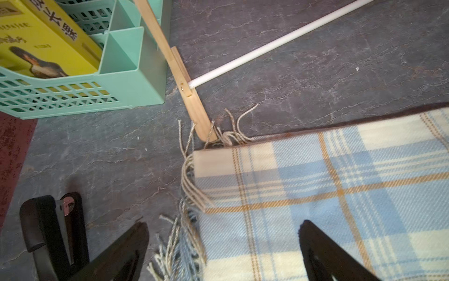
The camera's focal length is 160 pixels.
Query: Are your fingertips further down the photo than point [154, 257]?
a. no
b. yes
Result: a.
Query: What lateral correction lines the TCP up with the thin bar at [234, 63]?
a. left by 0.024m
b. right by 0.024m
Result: b.
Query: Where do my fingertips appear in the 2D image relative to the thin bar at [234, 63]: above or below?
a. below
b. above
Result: a.
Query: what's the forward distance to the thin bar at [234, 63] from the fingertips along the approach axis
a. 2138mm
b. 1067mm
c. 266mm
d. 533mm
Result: c.
